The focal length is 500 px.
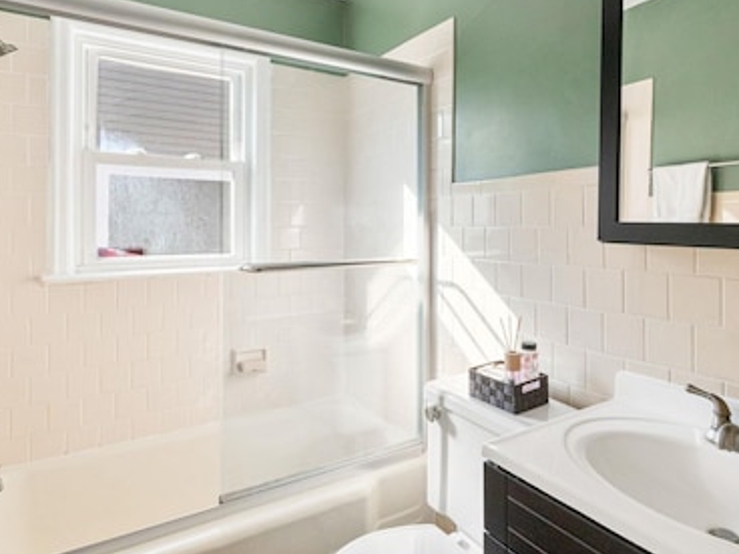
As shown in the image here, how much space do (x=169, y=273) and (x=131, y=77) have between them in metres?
0.86

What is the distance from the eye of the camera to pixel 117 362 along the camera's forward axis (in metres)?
2.26

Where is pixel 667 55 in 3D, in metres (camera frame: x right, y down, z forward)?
(0.70, -0.52, 1.09)

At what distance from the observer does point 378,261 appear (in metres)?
1.99

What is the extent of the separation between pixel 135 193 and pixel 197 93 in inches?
20.4

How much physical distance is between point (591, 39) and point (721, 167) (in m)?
0.54

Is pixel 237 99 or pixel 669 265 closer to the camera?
pixel 669 265

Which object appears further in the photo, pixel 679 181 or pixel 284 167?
pixel 284 167

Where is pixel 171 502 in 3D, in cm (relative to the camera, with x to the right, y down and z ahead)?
(-85, 97, 226)

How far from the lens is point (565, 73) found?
4.59ft

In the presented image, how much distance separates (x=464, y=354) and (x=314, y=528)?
0.78 metres

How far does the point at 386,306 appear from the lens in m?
2.04

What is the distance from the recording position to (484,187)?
5.61ft

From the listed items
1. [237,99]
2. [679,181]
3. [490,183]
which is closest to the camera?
[679,181]

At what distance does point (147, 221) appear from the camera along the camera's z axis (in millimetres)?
2232

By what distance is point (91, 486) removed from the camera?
219cm

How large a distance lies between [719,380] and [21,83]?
8.27ft

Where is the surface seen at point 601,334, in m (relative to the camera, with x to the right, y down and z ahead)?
(0.65, 0.15, 1.36)

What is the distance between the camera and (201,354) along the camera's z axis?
95.8 inches

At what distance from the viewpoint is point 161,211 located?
7.37ft

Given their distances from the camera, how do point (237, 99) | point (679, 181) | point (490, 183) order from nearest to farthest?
point (679, 181)
point (490, 183)
point (237, 99)

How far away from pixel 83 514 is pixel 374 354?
135 centimetres

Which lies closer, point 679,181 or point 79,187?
point 679,181
